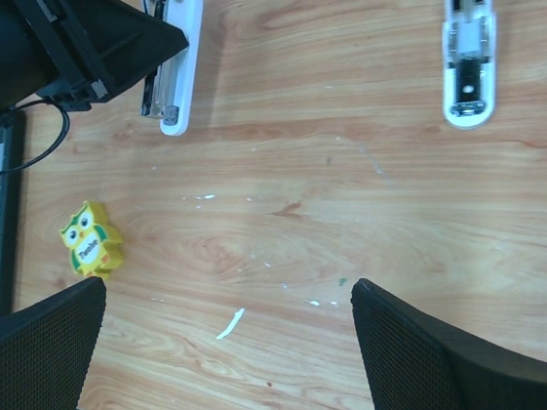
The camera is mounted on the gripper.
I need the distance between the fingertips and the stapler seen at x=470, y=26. About 22.0 cm
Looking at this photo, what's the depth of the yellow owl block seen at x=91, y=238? About 39.3 cm
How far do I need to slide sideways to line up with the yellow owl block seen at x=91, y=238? Left by 13.8 cm
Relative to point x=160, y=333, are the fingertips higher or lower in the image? Higher
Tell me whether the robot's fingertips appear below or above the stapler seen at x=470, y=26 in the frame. Below
